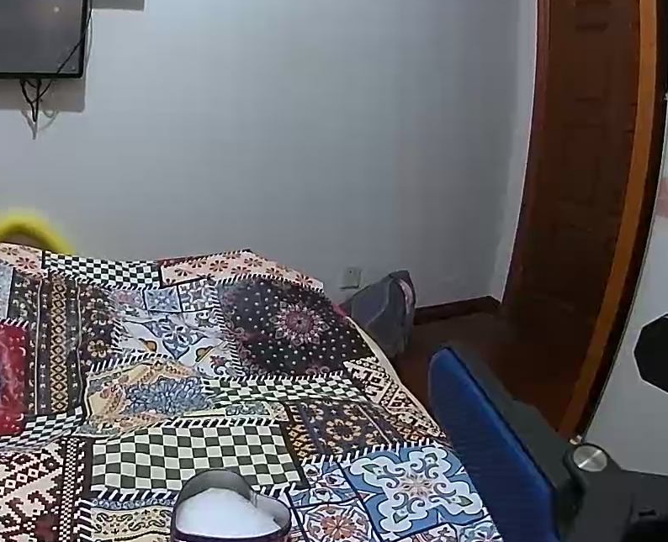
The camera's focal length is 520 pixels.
Question: Tell me how far into the scene the spot at pixel column 34, row 133 sits, measured from the camera. In centimeters, please. Round it. Format: JSON
Answer: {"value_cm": 133}

Question: what is distance of the spot at pixel column 511, row 33 to the camera
In centimeters, please. Round it. Format: JSON
Answer: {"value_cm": 211}

Question: What's the depth of the spot at pixel column 23, row 497 in this frame (centimeters)? Round it. Format: JSON
Answer: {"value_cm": 38}

Question: What is the depth value of the spot at pixel column 264, row 24 (centimeters)? Round it. Format: JSON
Answer: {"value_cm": 157}

